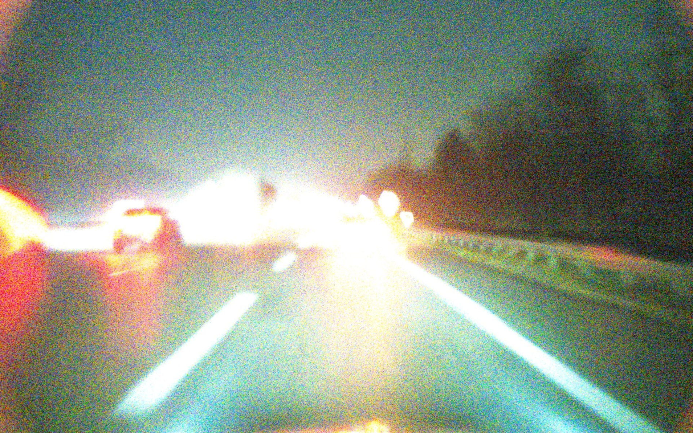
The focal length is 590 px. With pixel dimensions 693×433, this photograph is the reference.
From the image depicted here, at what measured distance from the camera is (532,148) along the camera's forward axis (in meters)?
26.3

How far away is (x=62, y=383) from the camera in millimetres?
5318

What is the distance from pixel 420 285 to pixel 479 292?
1.97 meters

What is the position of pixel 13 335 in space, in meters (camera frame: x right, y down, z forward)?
(-4.15, 1.41, 7.37)

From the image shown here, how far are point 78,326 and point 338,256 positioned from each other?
1282cm

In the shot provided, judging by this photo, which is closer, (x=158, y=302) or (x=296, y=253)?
(x=158, y=302)

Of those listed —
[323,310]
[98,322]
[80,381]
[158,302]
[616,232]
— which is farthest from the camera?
[616,232]

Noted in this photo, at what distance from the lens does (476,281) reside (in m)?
13.4

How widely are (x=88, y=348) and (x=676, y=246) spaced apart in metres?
15.8

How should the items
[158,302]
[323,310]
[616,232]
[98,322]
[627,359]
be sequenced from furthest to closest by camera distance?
[616,232] → [158,302] → [323,310] → [98,322] → [627,359]

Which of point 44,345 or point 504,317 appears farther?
point 504,317

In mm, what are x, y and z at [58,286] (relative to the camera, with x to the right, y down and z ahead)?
(-5748, 1326, 11769)

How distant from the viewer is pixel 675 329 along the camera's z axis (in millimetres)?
8710

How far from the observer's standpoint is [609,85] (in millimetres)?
21096

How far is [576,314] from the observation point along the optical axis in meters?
8.92

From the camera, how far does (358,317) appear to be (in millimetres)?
8704

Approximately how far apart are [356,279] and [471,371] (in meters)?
7.77

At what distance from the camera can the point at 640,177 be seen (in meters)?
17.2

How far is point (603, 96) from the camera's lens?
21.4m

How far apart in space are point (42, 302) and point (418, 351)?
6605mm

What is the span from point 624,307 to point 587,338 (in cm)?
358

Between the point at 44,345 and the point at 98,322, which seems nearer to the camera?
the point at 44,345

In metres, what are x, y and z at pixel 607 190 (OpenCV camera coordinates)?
(8.75, -0.84, 19.54)
